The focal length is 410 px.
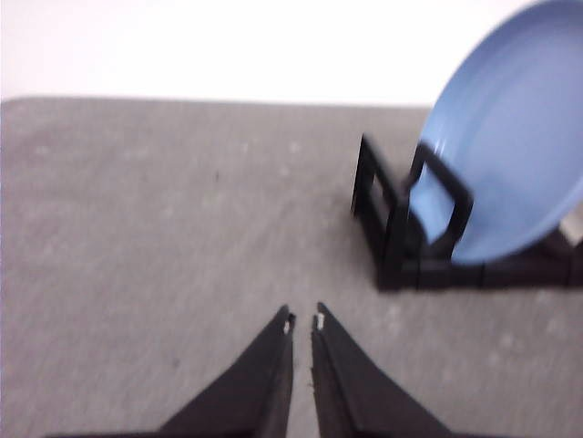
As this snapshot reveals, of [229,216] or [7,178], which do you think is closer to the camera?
[229,216]

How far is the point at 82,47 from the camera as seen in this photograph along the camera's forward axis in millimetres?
638

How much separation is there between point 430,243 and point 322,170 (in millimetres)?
196

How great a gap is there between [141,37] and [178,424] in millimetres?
684

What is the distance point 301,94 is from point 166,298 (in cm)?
49.5

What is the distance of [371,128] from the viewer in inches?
24.44

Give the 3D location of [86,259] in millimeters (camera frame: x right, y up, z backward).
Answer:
(-171, -32, -327)

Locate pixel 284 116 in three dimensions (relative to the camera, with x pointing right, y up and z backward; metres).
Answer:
(-0.029, 0.160, -0.646)

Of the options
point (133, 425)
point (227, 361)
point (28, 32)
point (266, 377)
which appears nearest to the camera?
point (266, 377)

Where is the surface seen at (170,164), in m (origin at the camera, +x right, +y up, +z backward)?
(-0.153, 0.062, -0.479)

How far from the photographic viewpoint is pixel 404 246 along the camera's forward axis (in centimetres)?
29.9

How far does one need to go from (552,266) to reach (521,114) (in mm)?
122

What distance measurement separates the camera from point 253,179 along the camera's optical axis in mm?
461

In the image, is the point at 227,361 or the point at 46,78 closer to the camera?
the point at 227,361

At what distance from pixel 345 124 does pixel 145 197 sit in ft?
1.10

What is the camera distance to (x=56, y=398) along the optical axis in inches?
8.89

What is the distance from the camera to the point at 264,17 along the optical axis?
632 mm

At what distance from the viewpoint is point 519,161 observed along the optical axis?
313 millimetres

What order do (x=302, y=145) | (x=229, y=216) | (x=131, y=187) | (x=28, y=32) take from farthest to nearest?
(x=28, y=32)
(x=302, y=145)
(x=131, y=187)
(x=229, y=216)

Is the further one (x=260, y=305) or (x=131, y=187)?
(x=131, y=187)

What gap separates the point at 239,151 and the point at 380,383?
46.8 cm

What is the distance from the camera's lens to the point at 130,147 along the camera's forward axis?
51.5 cm

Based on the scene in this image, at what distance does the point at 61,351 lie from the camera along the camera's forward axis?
25.2 centimetres
